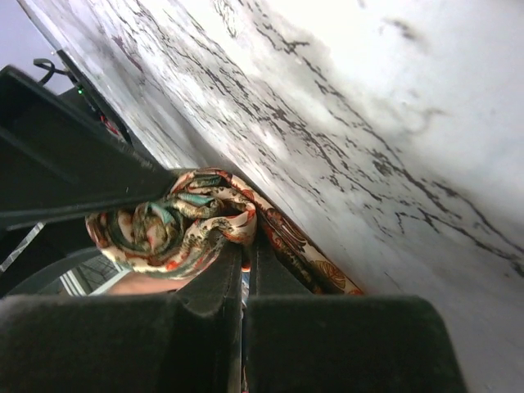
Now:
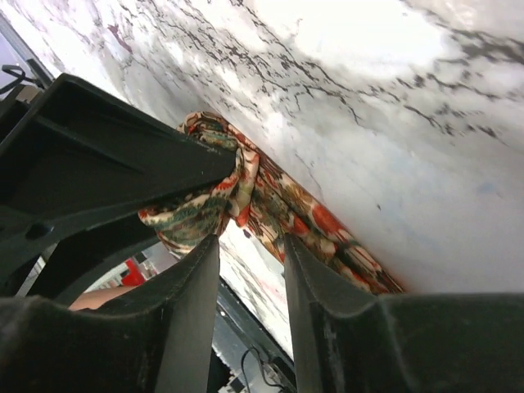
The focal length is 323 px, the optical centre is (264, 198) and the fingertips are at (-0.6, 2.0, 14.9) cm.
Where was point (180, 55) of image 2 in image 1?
[199, 93]
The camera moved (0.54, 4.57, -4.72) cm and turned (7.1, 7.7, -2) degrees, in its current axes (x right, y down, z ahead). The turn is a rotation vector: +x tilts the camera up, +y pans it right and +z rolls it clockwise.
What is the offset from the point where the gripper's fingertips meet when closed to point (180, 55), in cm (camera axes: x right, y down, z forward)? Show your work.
Same point in image 1: (199, 93)
Lens distortion: small
Corrected for the turn = (199, 93) rotated by (-7.1, -7.7, 2) degrees = (158, 130)
Shift in y = 130 - 55 = 75 px
Pixels from centre = 130 - 198 = -68 px
Depth = (focal length · move down - pixels from centre · move ahead) / shift = (323 · 4.57 - (-68) · (-4.72)) / 75 = (1476.11 - 320.96) / 75 = 1155.15 / 75 = 15.4 cm
Right of the camera = (x - centre x) · depth / focal length = (180 - 264) · 15.4 / 323 = -4.0 cm
Down from the camera = (y - centre y) · depth / focal length = (55 - 198) · 15.4 / 323 = -6.8 cm
From the fingertips = (right, down, depth) - fingertips = (-4.0, -6.8, 15.4) - (-0.6, 2.0, 14.9) = (-3.4, -8.8, 0.5) cm
Between the fingers? no
